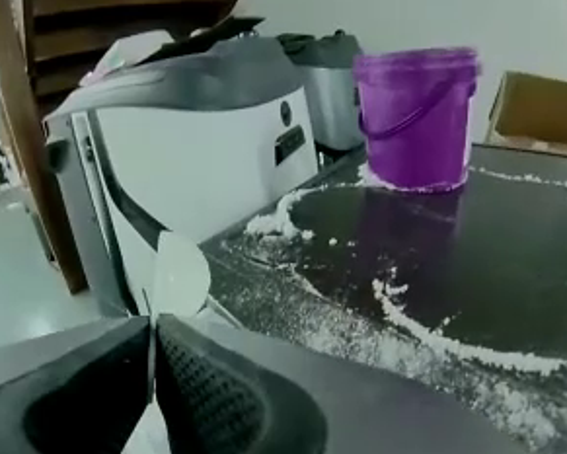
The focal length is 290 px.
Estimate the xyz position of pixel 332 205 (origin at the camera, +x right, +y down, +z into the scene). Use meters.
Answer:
(0.060, -0.025, 0.383)

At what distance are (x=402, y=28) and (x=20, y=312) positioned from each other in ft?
8.191

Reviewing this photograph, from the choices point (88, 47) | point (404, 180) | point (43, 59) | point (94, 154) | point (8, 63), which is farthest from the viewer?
point (88, 47)

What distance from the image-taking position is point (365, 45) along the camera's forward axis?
1332 millimetres

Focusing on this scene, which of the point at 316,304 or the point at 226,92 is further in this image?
the point at 226,92

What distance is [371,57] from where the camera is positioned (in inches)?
13.34

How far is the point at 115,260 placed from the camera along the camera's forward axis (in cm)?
63.4

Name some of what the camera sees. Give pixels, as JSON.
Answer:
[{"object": "scoop", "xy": [178, 275]}]

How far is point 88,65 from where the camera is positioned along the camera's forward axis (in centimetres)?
124.6

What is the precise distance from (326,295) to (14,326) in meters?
1.784

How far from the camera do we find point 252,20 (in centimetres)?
56.0

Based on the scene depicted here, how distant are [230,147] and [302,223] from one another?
0.223 metres

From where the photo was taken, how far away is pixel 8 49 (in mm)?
761

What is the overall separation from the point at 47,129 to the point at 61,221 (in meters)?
0.915

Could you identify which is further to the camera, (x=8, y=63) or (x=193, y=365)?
(x=8, y=63)

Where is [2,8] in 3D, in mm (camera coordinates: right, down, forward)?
(-1170, -991, 666)

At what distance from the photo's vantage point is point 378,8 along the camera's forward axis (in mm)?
1206

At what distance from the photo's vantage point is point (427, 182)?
15.19 inches
